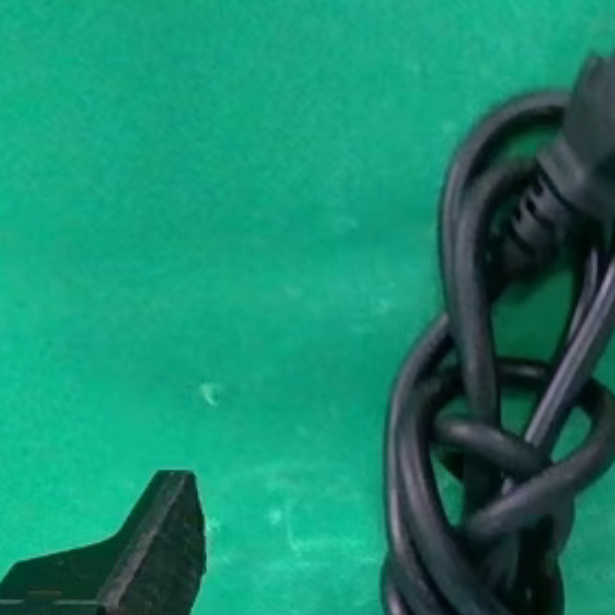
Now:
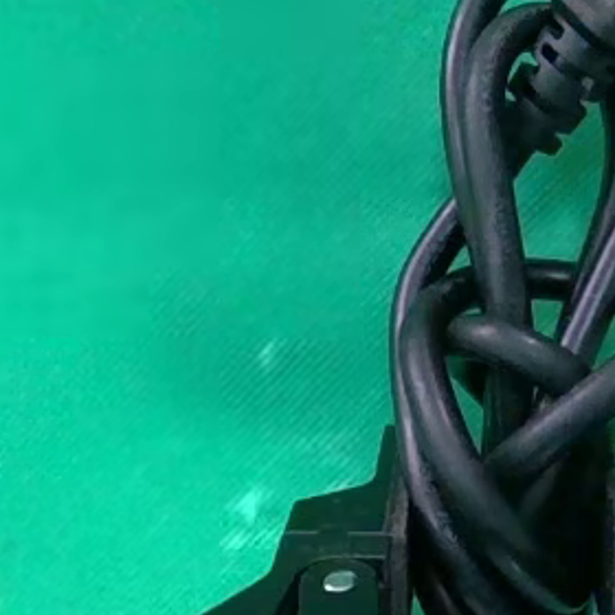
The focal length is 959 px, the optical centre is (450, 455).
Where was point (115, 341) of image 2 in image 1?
[76, 392]
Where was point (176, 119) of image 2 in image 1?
[121, 185]
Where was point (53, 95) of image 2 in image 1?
[4, 168]
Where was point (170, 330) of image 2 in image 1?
[127, 379]
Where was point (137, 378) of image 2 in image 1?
[98, 426]
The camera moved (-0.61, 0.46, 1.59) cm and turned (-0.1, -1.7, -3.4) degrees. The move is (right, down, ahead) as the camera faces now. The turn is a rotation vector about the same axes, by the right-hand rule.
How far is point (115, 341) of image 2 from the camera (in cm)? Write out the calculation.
In image 1: (76, 392)
Lens distortion: small
Without the rotation = (76, 392) rotated by (0.1, 1.7, 3.4) degrees = (113, 370)
Disparity in y = 370 - 341 = 29 px
Pixels from centre = 370 - 455 = -85 px
Depth = (focal length × move down - pixels from centre × move ahead) / disparity = (959 × 0.46 - (-85) × 1.59) / 29 = (441.14 - (-135.15)) / 29 = 576.29 / 29 = 19.9 cm
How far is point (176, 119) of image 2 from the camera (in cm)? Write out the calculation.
In image 1: (121, 185)
Lens distortion: small
Without the rotation = (121, 185) rotated by (0.1, 1.7, 3.4) degrees = (169, 168)
Disparity in y = 168 - 119 = 49 px
Pixels from centre = 168 - 455 = -287 px
Depth = (focal length × move down - pixels from centre × move ahead) / disparity = (959 × 0.46 - (-287) × 1.59) / 49 = (441.14 - (-456.33)) / 49 = 897.47 / 49 = 18.3 cm
